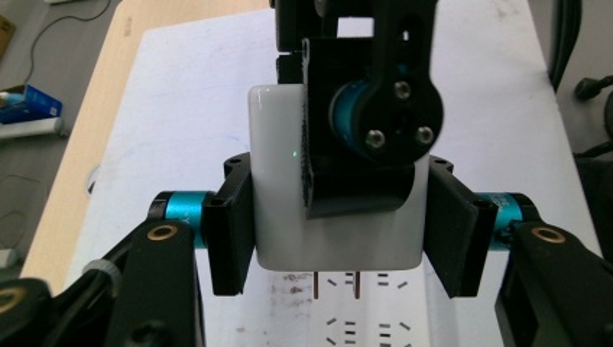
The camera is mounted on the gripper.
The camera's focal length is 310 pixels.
Is the spot at column 13, row 234 farther from the camera than the spot at column 22, row 41, or is it the other way around?
1: the spot at column 13, row 234
2: the spot at column 22, row 41
2
Estimate the camera's range to the spot at column 179, row 22.
1: 465 millimetres
2: 225 millimetres
1
How far apart are the spot at column 22, row 41 and the spot at column 382, row 219 in real space, point to point?
1: 4327 millimetres
2: 1045 millimetres
3: 2695 millimetres
4: 1678 millimetres
3
Find the distance between the spot at column 70, row 234 and the camera.
1: 180 millimetres
2: 375 millimetres
2
what is distance of the spot at column 243, row 240 to the camera
1: 42 millimetres
2: 344 millimetres
3: 170 millimetres
4: 84 millimetres
4
Which is at less depth: the spot at column 382, row 219 or the spot at column 544, row 258?
1: the spot at column 544, row 258
2: the spot at column 382, row 219
1
Distance from the spot at column 544, row 258 to the spot at column 13, row 234?
1: 2001 millimetres
2: 553 millimetres
3: 1052 millimetres
1
